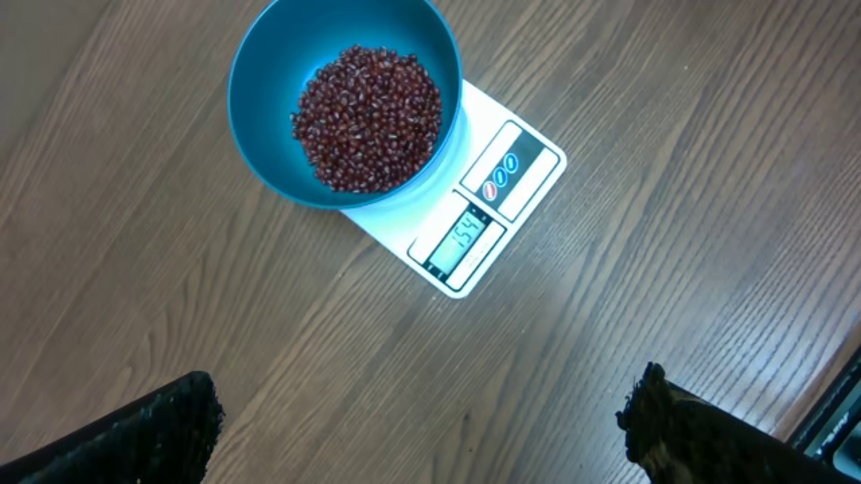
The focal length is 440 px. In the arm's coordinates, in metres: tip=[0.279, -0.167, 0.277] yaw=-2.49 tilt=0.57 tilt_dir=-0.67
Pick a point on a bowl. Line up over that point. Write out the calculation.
Bowl: at (300, 34)
Going straight down, the gripper lands at: (481, 312)
Gap right in the image ≈ -0.135 m
Gap up in the image ≈ 0.215 m
Image right, in the arm's axes = (cos(yaw), sin(yaw)) = (cos(-2.49), sin(-2.49)) = (-0.795, -0.606)
Image up, in the arm's axes = (-sin(yaw), cos(yaw)) = (0.606, -0.795)
Move = gap right · image right + gap up · image up = -0.135 · (-0.795, -0.606) + 0.215 · (0.606, -0.795) = (0.238, -0.089) m
Goal = tip + move = (0.279, -0.167) + (0.238, -0.089) = (0.517, -0.256) m
Distance to move = √(0.238² + (-0.089)²) = 0.254 m
Already lined up (within 0.02 m)? 0.254 ≥ 0.02, so no
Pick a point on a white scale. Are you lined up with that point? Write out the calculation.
White scale: at (447, 223)
Going straight down, the gripper lands at: (481, 312)
Gap right in the image ≈ -0.027 m
Gap up in the image ≈ 0.073 m
Image right, in the arm's axes = (cos(yaw), sin(yaw)) = (cos(-2.49), sin(-2.49)) = (-0.795, -0.606)
Image up, in the arm's axes = (-sin(yaw), cos(yaw)) = (0.606, -0.795)
Move = gap right · image right + gap up · image up = -0.027 · (-0.795, -0.606) + 0.073 · (0.606, -0.795) = (0.066, -0.042) m
Goal = tip + move = (0.279, -0.167) + (0.066, -0.042) = (0.345, -0.209) m
Distance to move = √(0.066² + (-0.042)²) = 0.078 m
Lined up (within 0.02 m)? 0.078 ≥ 0.02, so no
